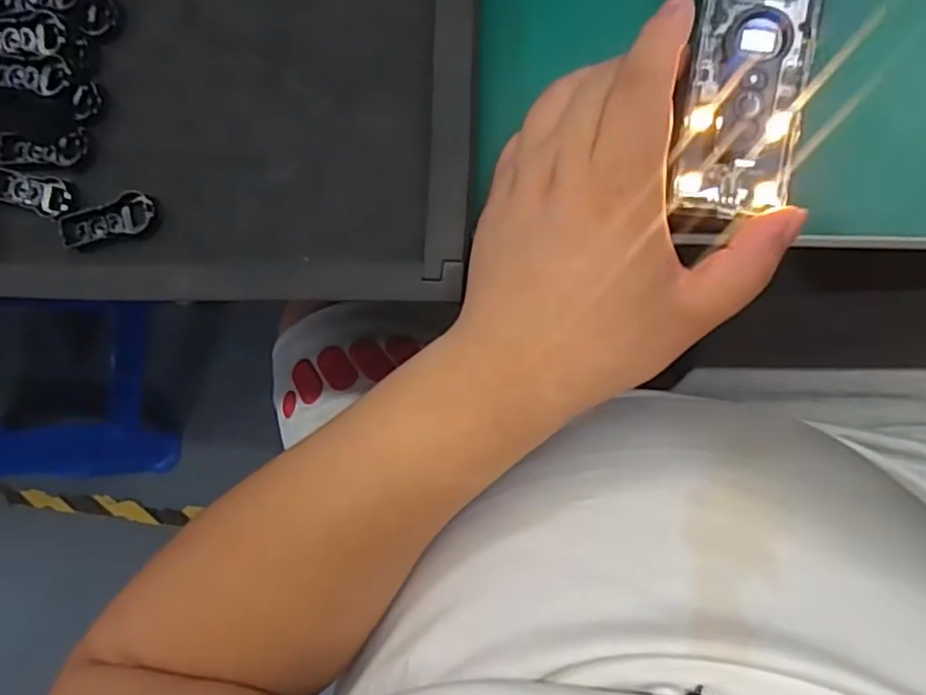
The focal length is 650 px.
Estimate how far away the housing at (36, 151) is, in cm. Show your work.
Edge pixels: (0, 152), (88, 147)
Actual size ≈ 5.0 cm
Size in the image = √((88 − 0)² + (152 − 147)²) = 88 px
Distance from the camera = focal length × actual size ÷ size in the image = 650 × 5.0 ÷ 88 = 36.9 cm
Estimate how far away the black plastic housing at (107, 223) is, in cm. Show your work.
Edge pixels: (59, 230), (158, 209)
Actual size ≈ 5.3 cm
Size in the image = √((158 − 59)² + (230 − 209)²) = 101 px
Distance from the camera = focal length × actual size ÷ size in the image = 650 × 5.3 ÷ 101 = 34.1 cm
